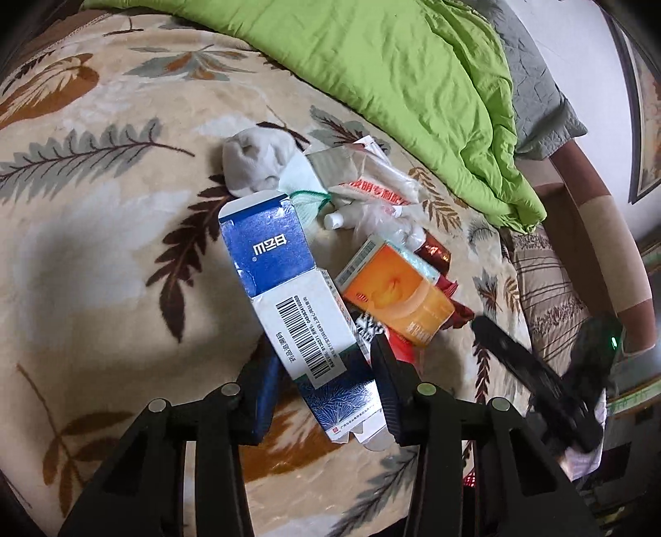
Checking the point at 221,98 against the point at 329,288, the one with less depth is the point at 329,288.
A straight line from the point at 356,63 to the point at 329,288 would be 416 mm long.
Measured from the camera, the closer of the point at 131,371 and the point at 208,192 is the point at 131,371.
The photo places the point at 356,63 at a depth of 314 mm.
